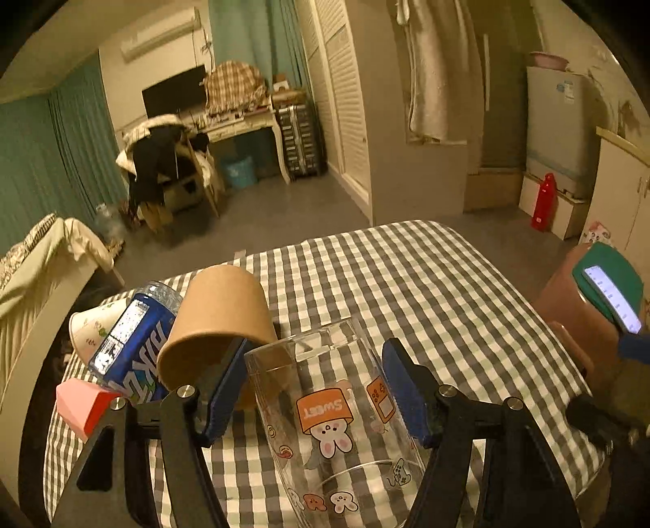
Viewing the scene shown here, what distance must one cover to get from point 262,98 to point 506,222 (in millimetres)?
2236

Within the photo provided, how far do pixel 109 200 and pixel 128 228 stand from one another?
2.470ft

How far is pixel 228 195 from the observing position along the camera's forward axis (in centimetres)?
224.2

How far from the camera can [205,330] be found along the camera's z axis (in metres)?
0.117

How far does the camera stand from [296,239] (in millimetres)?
1385

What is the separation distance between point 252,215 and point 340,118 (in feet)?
3.117

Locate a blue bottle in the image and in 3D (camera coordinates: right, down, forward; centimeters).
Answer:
[134, 337], at (-14.0, 4.6, 15.2)

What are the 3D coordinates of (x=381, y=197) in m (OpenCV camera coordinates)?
(0.335, -0.414, 1.201)

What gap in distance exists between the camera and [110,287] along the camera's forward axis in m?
1.283

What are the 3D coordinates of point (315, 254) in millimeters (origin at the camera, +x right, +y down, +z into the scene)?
(-1, -29, 309)

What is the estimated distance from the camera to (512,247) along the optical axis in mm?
1031

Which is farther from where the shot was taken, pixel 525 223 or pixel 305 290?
pixel 525 223

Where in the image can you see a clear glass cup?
(325, 406)

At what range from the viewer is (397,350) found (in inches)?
3.79

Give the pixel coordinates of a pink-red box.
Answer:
(81,401)

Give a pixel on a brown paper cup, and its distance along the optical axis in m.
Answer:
(219,320), 0.125 m

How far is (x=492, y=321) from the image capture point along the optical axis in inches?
7.39

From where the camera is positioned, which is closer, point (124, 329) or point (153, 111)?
point (124, 329)

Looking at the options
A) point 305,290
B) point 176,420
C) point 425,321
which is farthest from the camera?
point 305,290

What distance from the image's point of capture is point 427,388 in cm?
7.2

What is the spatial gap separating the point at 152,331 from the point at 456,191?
152.2cm

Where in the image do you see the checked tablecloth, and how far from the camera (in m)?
(406,293), 0.237 m

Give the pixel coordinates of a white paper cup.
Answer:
[92, 329]
